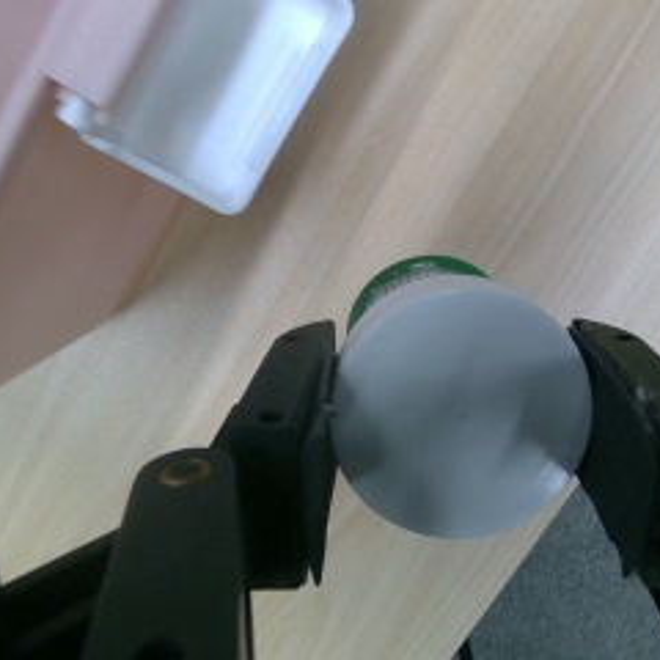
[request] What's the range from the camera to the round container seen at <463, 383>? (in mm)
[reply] 89 millimeters
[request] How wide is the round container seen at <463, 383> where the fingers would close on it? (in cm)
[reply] 4.0 centimeters
